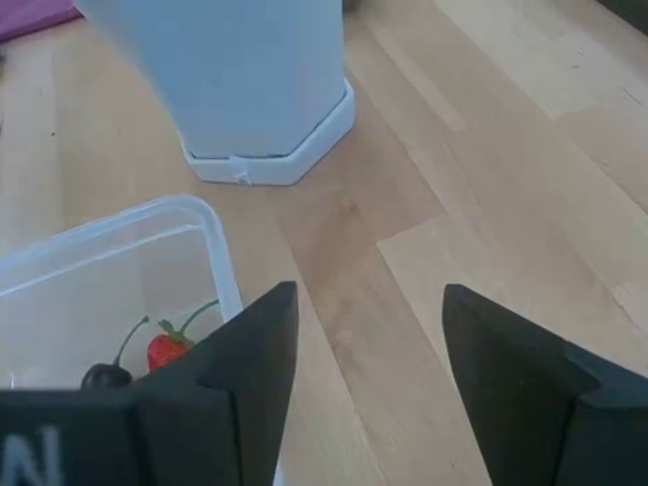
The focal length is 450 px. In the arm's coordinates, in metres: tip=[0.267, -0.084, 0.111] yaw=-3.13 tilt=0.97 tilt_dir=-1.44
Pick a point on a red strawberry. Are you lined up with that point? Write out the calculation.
Red strawberry: pixel (170, 344)
Going straight down, the gripper lands at: (396, 425)
Offset right in the image ≈ -0.111 m
Offset up in the image ≈ 0.039 m
Image right, in the arm's axes = (cos(yaw), sin(yaw)) = (cos(-3.13), sin(-3.13)) = (-1.000, -0.012)
Image up, in the arm's axes = (-sin(yaw), cos(yaw)) = (0.012, -1.000)
Move = offset right · image right + offset up · image up = -0.111 · (-1.000, -0.012) + 0.039 · (0.012, -1.000) = (0.111, -0.038) m
Target = tip + move = (0.267, -0.084) + (0.111, -0.038) = (0.378, -0.122) m
Distance to move = √(0.111² + (-0.038)²) = 0.117 m
Lined up (within 0.02 m)? 0.117 ≥ 0.02, so no
